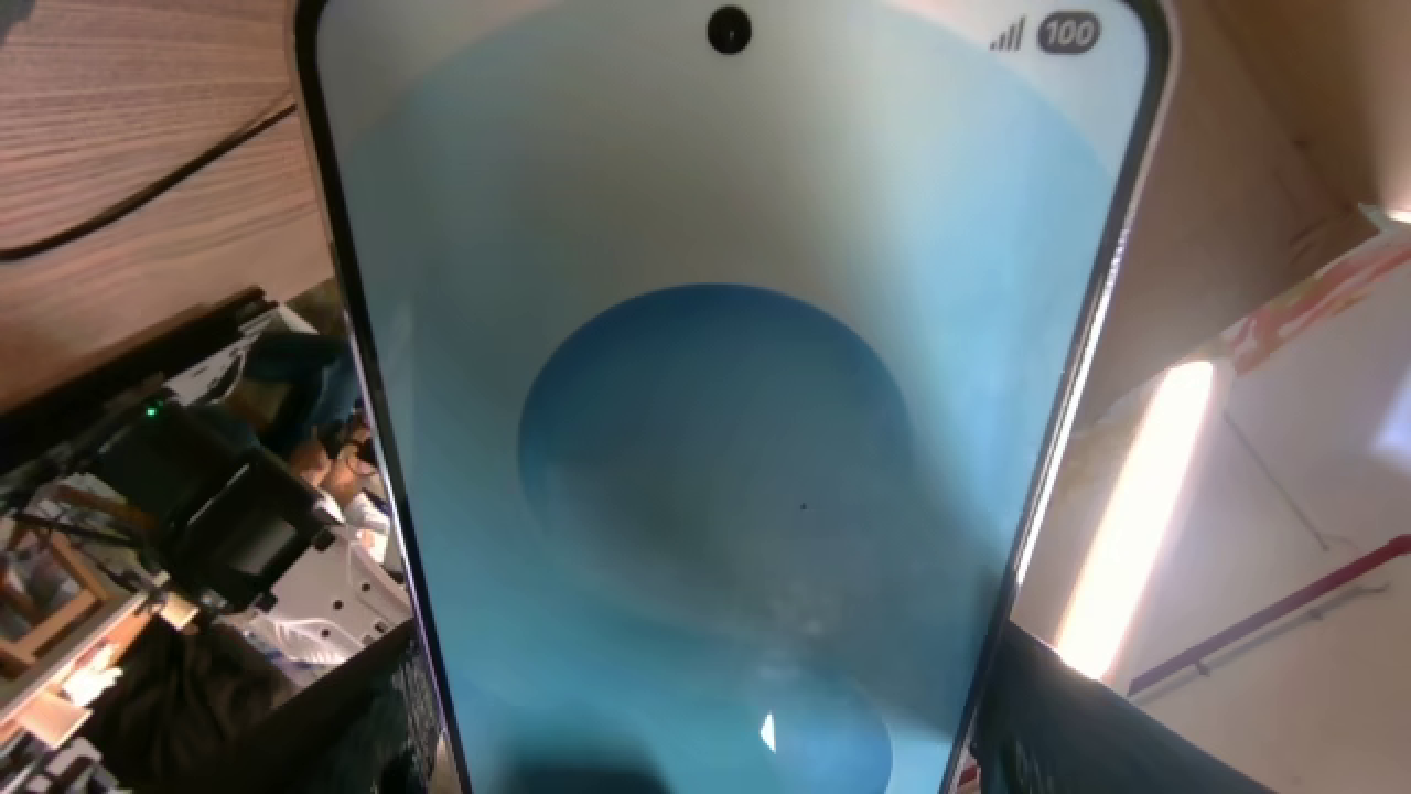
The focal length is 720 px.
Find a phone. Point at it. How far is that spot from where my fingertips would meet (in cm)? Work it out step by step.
Where the fingertips would meet: at (700, 651), depth ~ 9.5 cm
Phone: at (728, 228), depth ~ 6.7 cm
Ahead = object depth - fingertip depth = 6.7 - 9.5 = -2.8 cm
Right of the fingertips ~ 0.3 cm
Down from the fingertips ~ -5.0 cm
Total distance = sqrt(ahead**2 + right**2 + down**2) = sqrt((-2.8)**2 + 0.3**2 + (-5.0)**2) = 5.7 cm
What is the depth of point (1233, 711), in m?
2.314
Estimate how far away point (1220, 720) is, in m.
2.319
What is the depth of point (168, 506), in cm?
43.4
